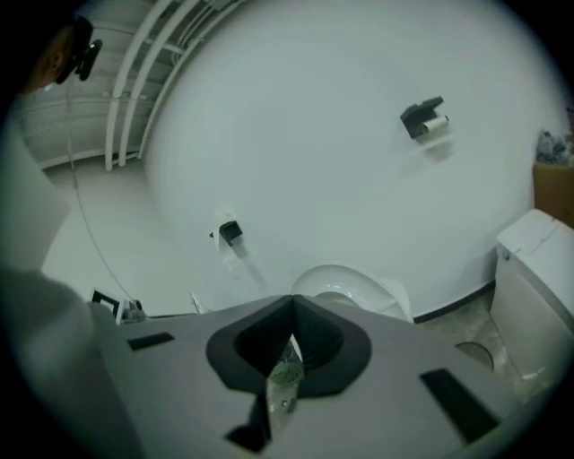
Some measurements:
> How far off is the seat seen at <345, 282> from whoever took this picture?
31.4 cm
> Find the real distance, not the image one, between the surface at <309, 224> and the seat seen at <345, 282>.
36.2 cm
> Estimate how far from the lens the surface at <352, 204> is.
53.7 cm
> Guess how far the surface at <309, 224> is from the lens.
63.7 cm
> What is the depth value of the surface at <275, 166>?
59.9 cm
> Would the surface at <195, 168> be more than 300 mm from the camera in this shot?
yes
